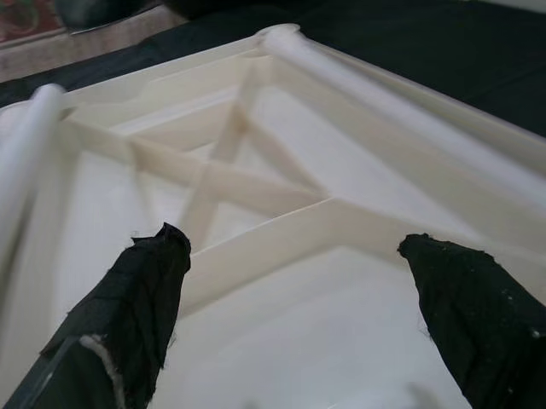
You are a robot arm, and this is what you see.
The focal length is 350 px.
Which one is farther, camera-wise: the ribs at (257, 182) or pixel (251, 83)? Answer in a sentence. Between the ribs at (257, 182) and pixel (251, 83), the object deeper in the scene is pixel (251, 83).
